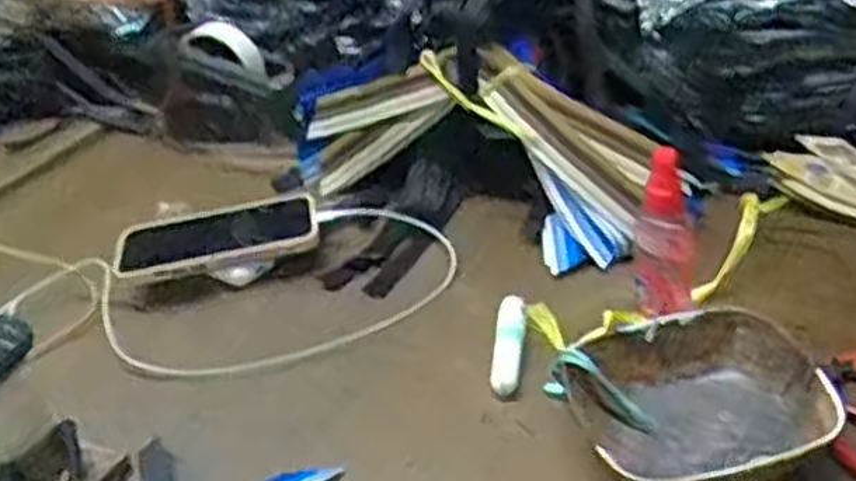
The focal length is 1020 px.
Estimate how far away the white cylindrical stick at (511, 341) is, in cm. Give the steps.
Opposite edges: (515, 295), (502, 398)
Physical size ≈ 6.6 cm
Size in the image = √((515 - 502)² + (398 - 295)²) = 104 px
Distance = focal length · physical size / size in the image = 1020 · 6.6 / 104 = 64.7 cm
